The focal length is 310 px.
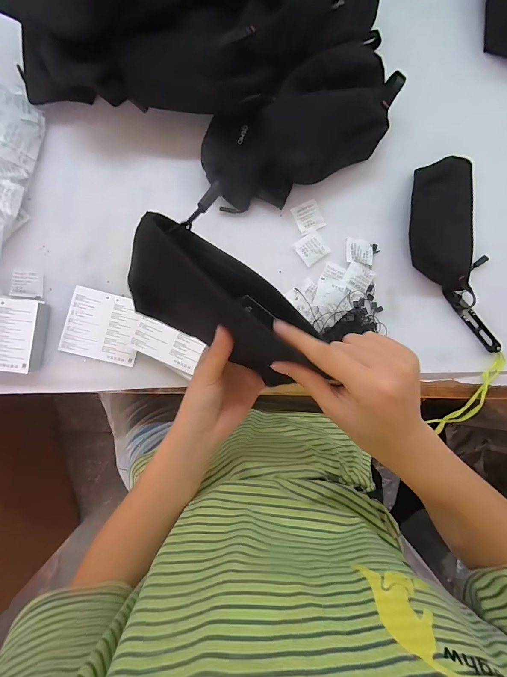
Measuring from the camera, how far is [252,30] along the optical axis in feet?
1.179

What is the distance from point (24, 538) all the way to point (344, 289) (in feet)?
4.452

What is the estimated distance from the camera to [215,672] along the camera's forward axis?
17.7 centimetres

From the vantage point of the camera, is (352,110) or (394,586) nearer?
(394,586)

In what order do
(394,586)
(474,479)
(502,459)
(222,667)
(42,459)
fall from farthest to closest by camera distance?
(42,459), (502,459), (474,479), (394,586), (222,667)

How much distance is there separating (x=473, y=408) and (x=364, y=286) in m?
0.240

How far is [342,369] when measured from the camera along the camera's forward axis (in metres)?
0.218

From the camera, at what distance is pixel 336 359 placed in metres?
0.221

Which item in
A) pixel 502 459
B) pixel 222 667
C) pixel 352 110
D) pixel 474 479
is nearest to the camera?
pixel 222 667

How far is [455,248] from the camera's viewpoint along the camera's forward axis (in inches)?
17.60

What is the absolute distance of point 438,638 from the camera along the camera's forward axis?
7.54 inches

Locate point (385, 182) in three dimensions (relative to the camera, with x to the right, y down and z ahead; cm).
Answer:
(19.0, -22.5, 44.6)

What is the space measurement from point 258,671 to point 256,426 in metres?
0.253

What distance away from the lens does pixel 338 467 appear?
376 millimetres

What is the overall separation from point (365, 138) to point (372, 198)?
0.271 feet

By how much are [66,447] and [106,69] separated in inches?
47.65

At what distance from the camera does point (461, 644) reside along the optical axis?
190 millimetres

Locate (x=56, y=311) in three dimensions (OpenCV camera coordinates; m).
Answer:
(-0.268, -0.036, 0.420)

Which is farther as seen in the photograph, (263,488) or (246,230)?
(246,230)

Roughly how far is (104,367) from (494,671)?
17.34 inches

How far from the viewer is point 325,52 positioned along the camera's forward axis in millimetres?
386

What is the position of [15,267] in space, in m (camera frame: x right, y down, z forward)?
(-0.316, -0.094, 0.410)

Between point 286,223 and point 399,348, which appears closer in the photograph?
point 399,348
